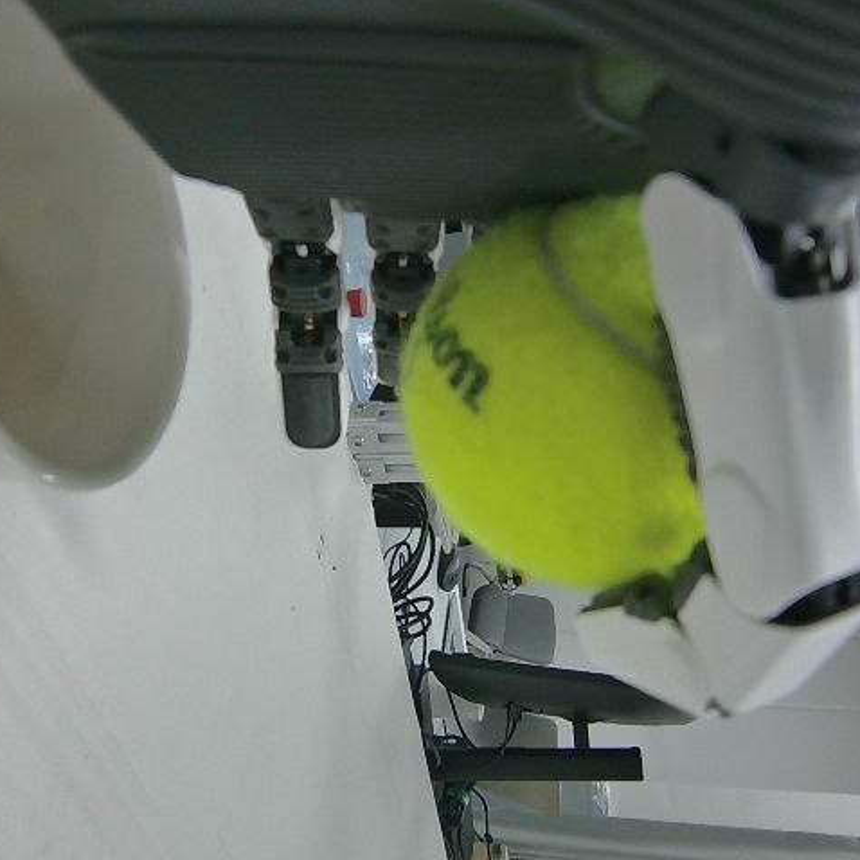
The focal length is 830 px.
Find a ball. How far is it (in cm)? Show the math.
Location: (542, 427)
Edges: (504, 224), (578, 585)
Size in pixels = sqrt((578 - 504)^2 + (585 - 224)^2) = 369 px
Real size: about 4.9 cm
Depth = focal length * real size / size in pixels = 830 * 4.9 / 369 = 11.0 cm
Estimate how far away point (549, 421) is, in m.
0.103
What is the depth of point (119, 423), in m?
0.194
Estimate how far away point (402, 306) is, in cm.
19.0
